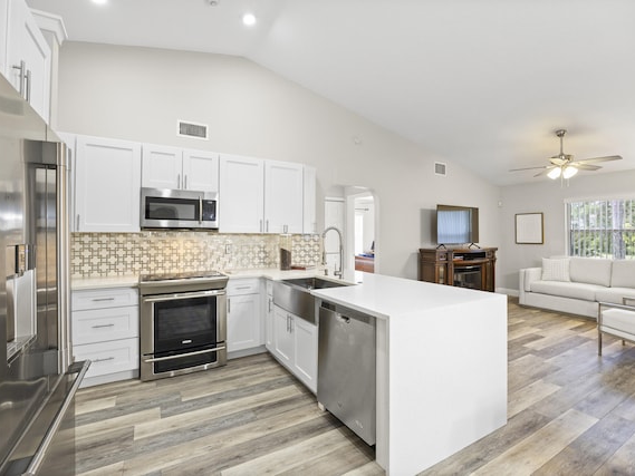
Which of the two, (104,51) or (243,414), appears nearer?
(243,414)

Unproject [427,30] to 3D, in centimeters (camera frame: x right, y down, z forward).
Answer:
(111, -208, 328)

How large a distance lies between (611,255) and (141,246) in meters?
7.59

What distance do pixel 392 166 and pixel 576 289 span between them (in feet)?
11.9

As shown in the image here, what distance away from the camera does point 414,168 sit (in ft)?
19.5

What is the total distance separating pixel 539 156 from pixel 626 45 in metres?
2.86

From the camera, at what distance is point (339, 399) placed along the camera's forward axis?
7.27ft

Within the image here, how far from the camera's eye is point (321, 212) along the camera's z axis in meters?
4.90

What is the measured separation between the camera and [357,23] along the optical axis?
339cm

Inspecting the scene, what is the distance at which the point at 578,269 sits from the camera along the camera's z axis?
19.1 feet

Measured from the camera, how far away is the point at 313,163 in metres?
4.82

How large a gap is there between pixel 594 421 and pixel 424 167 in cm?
461

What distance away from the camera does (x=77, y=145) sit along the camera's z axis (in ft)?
10.2

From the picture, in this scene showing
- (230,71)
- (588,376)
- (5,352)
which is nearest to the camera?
(5,352)

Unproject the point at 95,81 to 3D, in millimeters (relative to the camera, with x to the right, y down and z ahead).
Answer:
(-2320, -1637, 3549)

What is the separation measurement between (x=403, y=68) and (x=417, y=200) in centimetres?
257

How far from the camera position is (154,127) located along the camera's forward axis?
3.81 meters

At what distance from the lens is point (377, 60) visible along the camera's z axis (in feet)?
12.8

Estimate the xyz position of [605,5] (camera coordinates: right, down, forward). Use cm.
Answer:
(236, -191, 263)

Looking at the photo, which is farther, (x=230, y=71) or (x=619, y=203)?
(x=619, y=203)

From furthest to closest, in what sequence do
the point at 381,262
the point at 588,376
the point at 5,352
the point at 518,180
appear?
the point at 518,180
the point at 381,262
the point at 588,376
the point at 5,352

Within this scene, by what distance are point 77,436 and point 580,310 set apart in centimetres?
653
